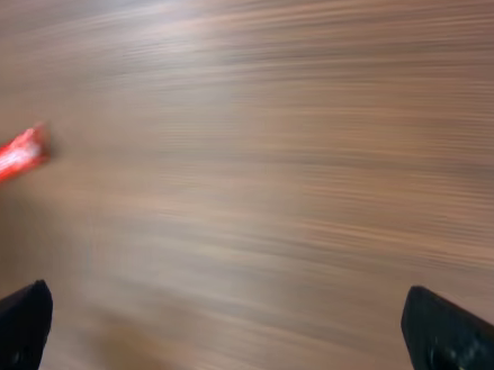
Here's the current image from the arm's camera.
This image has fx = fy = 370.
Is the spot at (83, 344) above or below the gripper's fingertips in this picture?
Below.
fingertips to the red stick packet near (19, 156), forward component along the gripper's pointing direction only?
Around 22.9 centimeters.
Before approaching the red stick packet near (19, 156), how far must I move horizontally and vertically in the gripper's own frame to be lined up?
18.9 centimeters left / 5.5 centimeters down.
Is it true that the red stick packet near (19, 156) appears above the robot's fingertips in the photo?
Yes.
